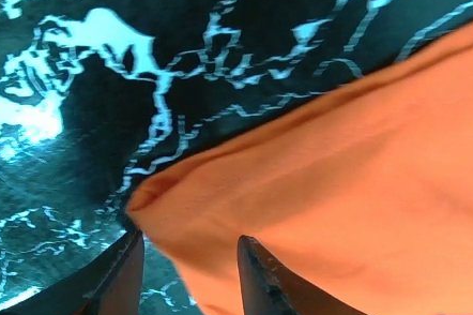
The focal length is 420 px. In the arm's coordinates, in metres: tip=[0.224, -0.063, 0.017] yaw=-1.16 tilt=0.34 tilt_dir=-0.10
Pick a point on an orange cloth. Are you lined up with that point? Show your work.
Orange cloth: pixel (390, 190)
Going straight down, the gripper lands at: (187, 239)
Offset right in the image ≈ 0.077 m
Offset up in the image ≈ 0.014 m
Image right, in the arm's axes = (cos(yaw), sin(yaw)) = (cos(-1.16), sin(-1.16)) = (0.399, -0.917)
Image up, in the arm's axes = (-sin(yaw), cos(yaw)) = (0.917, 0.399)
Move = offset right × image right + offset up × image up = 0.077 × (0.399, -0.917) + 0.014 × (0.917, 0.399) = (0.044, -0.065) m
Goal = tip + move = (0.224, -0.063) + (0.044, -0.065) = (0.268, -0.128) m
Distance to move = √(0.044² + (-0.065)²) = 0.078 m
Lined up (within 0.02 m)? 0.078 ≥ 0.02, so no
